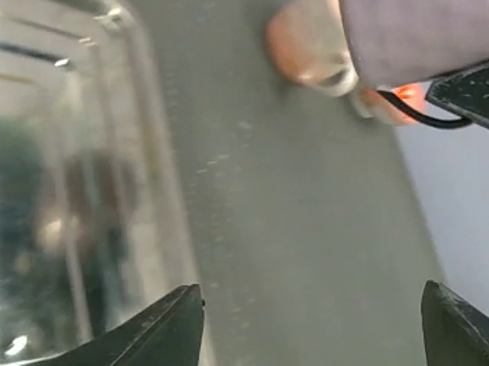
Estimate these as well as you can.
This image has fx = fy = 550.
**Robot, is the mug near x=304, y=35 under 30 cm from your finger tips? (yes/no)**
no

